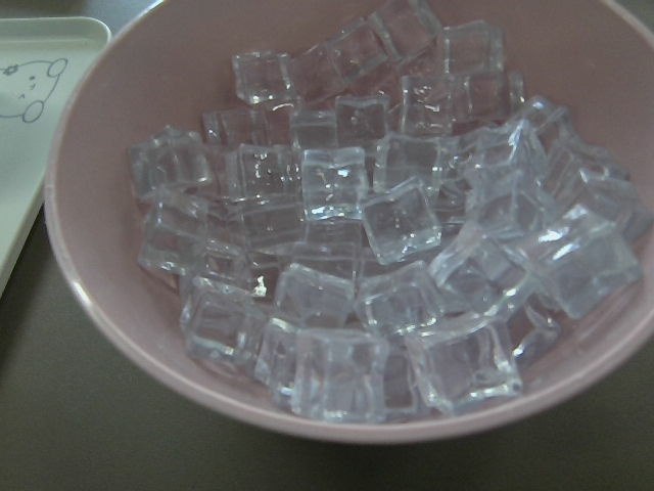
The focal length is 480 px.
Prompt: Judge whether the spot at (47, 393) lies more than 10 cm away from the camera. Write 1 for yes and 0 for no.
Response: 1

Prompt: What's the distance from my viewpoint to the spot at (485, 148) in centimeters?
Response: 17.2

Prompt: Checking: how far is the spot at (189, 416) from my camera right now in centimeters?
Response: 19.4

